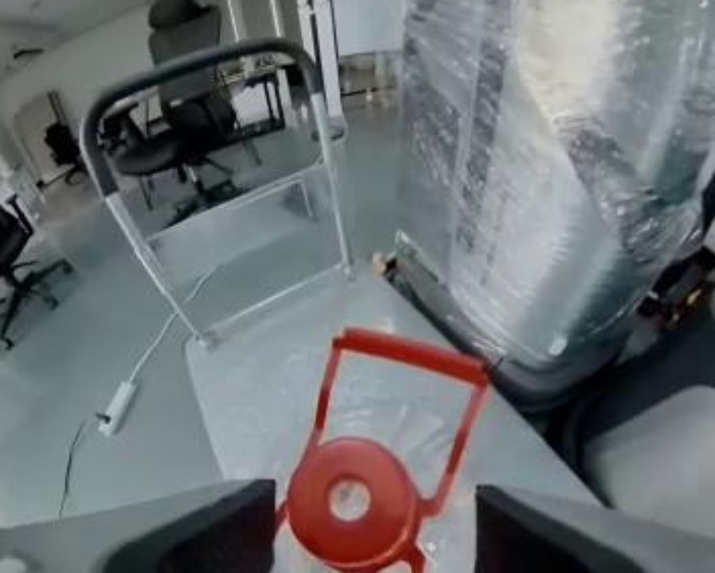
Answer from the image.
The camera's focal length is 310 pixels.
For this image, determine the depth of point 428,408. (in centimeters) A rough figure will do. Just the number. 66
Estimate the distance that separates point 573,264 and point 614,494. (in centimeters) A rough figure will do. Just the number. 49
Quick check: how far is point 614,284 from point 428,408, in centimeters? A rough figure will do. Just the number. 47
